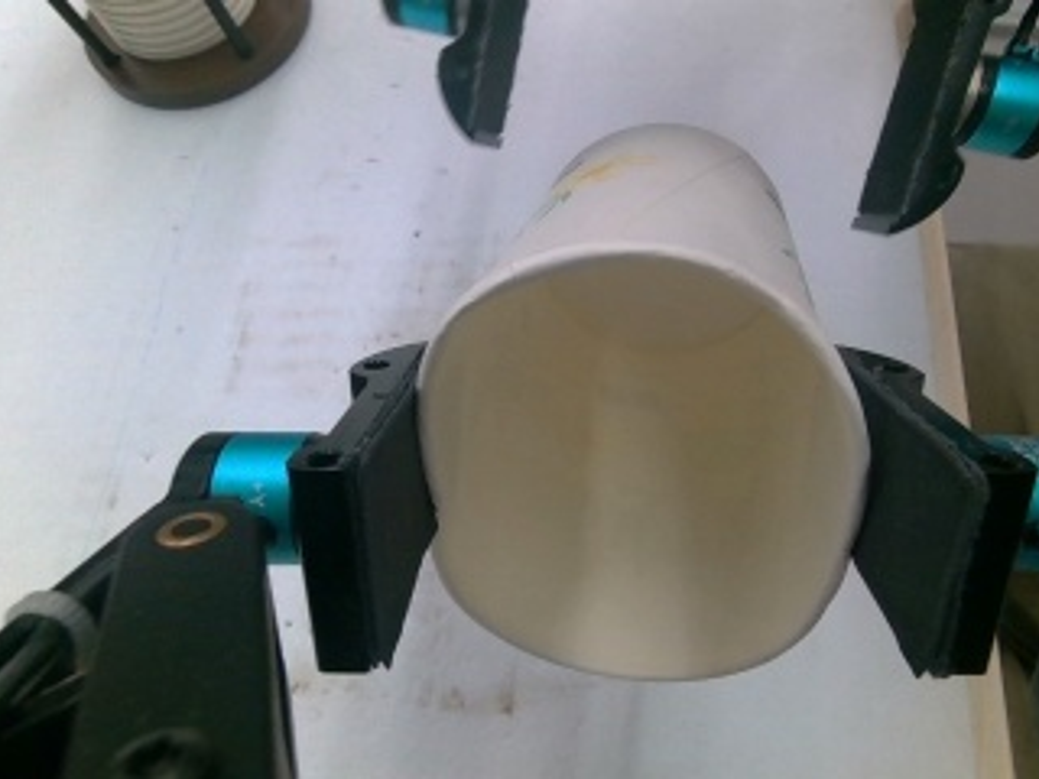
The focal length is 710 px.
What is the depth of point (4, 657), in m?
0.064
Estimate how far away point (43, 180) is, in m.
0.317
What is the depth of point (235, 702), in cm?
5.2
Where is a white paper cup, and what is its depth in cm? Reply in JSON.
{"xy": [647, 449], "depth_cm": 13.3}
